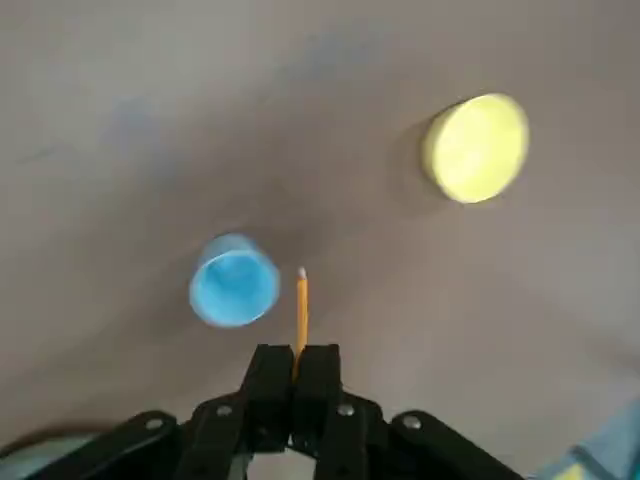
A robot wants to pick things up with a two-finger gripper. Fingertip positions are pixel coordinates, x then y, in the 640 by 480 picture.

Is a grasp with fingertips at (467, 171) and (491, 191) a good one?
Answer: Yes

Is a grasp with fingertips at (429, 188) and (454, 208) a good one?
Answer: No

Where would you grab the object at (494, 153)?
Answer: [[407, 169], [444, 155]]

